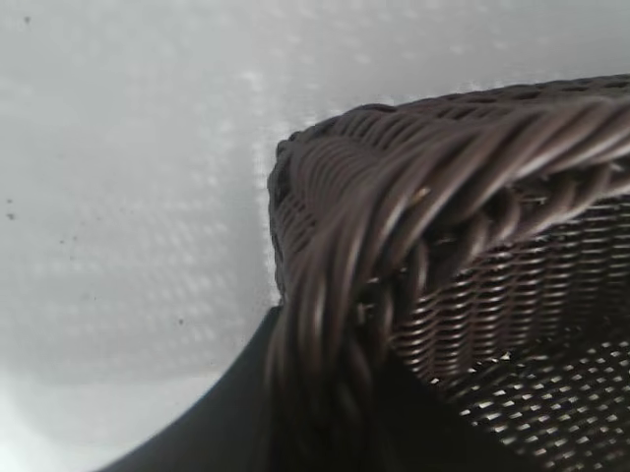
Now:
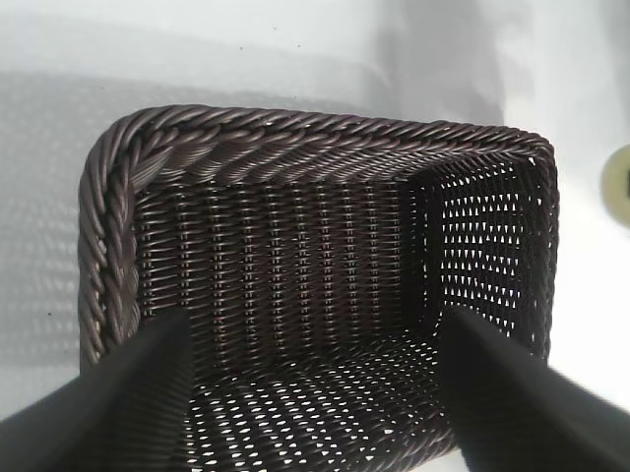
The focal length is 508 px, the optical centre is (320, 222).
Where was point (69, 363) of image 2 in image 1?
[210, 371]
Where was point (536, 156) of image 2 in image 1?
out of view
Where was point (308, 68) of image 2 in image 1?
out of view
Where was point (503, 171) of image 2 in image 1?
out of view
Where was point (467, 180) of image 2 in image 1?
out of view
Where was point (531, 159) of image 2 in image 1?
out of view
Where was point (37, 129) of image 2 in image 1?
[120, 62]
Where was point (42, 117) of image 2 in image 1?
[124, 40]
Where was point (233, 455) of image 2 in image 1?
out of view
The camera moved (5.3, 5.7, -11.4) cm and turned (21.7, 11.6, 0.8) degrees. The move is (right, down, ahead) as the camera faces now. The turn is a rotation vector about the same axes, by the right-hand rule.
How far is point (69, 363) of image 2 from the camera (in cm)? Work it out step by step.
Match in image 1: (210, 371)
Lens distortion: small
Without the rotation = (210, 371) rotated by (-21.7, -11.6, -0.8) degrees = (58, 648)
Parallax in y = 648 - 363 = 285 px
Pixels from centre = 648 - 222 = 426 px
Depth = (focal length * move down - pixels from centre * move ahead) / parallax = (508 * 5.7 - 426 * (-11.4)) / 285 = (2895.6 - (-4856.4)) / 285 = 7752 / 285 = 27.2 cm
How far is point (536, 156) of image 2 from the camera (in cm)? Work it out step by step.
Match in image 1: out of view, so can't triangulate
Depth by eye: about 30.1 cm
